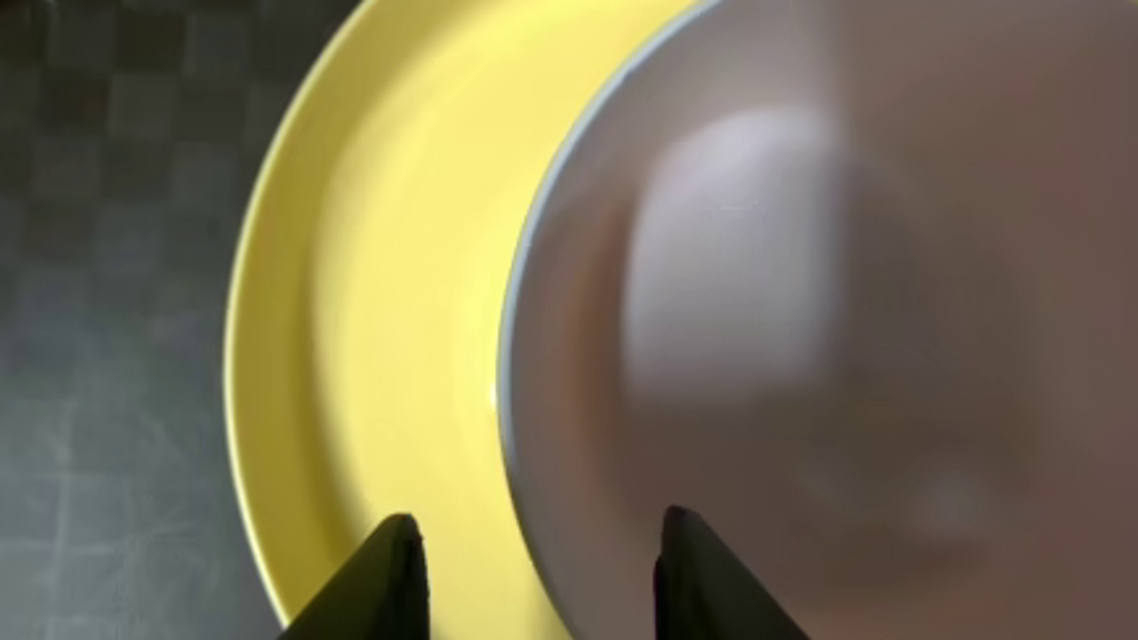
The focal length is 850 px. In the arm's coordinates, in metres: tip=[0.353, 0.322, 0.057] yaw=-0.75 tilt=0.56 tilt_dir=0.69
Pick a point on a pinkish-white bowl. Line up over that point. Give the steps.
Pinkish-white bowl: pixel (926, 305)
Spot straight below the gripper: (497, 506)
Error right in the picture ≈ 0.063 m
Error up in the picture ≈ 0.034 m
Picture right, in the arm's axes = (cos(yaw), sin(yaw)) = (cos(-0.75), sin(-0.75)) = (0.732, -0.682)
Picture up, in the arm's axes = (-sin(yaw), cos(yaw)) = (0.682, 0.732)
Move = error right × picture right + error up × picture up = 0.063 × (0.732, -0.682) + 0.034 × (0.682, 0.732) = (0.069, -0.018) m
Goal = tip + move = (0.353, 0.322) + (0.069, -0.018) = (0.422, 0.304) m
Length of the move = √(0.069² + (-0.018)²) = 0.071 m
Already lined up (within 0.02 m)? 0.071 ≥ 0.02, so no
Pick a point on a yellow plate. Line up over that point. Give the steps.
Yellow plate: pixel (373, 255)
Spot straight below the gripper: (497, 506)
Error right in the picture ≈ -0.022 m
Error up in the picture ≈ 0.045 m
Picture right, in the arm's axes = (cos(yaw), sin(yaw)) = (cos(-0.75), sin(-0.75)) = (0.732, -0.682)
Picture up, in the arm's axes = (-sin(yaw), cos(yaw)) = (0.682, 0.732)
Move = error right × picture right + error up × picture up = -0.022 × (0.732, -0.682) + 0.045 × (0.682, 0.732) = (0.015, 0.048) m
Goal = tip + move = (0.353, 0.322) + (0.015, 0.048) = (0.368, 0.370) m
Length of the move = √(0.015² + 0.048²) = 0.050 m
Already lined up (within 0.02 m)? 0.050 ≥ 0.02, so no
